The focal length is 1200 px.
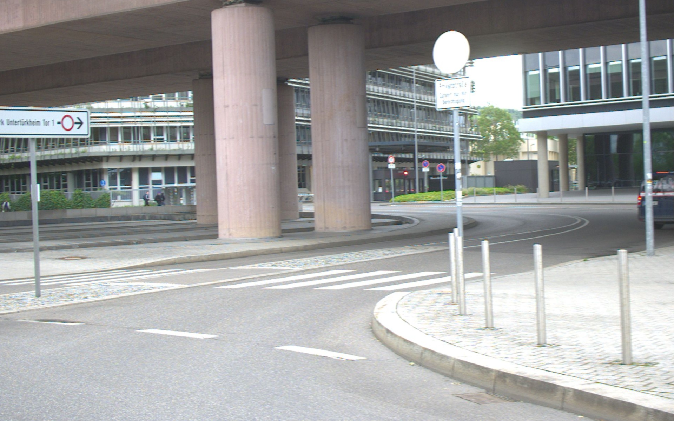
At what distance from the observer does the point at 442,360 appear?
10.7 metres

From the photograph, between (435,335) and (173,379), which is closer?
(173,379)

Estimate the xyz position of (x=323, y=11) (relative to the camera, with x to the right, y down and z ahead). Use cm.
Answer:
(-38, -663, 4122)

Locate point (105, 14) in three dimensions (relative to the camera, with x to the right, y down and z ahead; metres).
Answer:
(-7.97, -6.63, 41.76)

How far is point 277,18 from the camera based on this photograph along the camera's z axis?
38.0 meters

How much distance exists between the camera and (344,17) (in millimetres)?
41953

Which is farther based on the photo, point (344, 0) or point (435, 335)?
point (344, 0)

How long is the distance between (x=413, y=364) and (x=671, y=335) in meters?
2.60

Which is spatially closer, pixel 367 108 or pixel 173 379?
pixel 173 379

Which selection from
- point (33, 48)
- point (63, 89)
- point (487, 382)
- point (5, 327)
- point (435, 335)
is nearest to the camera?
point (487, 382)

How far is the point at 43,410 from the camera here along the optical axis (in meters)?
9.28

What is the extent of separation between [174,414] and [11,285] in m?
17.4

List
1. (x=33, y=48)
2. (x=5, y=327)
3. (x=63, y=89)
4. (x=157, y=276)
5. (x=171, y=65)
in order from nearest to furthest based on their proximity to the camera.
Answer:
(x=5, y=327)
(x=157, y=276)
(x=33, y=48)
(x=171, y=65)
(x=63, y=89)

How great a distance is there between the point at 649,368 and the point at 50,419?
15.3 ft

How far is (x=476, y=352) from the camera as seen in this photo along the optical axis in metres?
10.9

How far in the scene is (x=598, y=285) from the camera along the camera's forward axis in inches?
764

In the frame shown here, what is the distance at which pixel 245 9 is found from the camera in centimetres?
3769

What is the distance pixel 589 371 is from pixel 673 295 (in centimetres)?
775

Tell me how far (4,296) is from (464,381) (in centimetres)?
1380

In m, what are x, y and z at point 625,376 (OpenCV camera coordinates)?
(2.23, 1.30, 9.22)

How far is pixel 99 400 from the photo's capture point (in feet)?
31.9

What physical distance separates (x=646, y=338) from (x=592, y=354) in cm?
129

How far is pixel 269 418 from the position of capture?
872cm
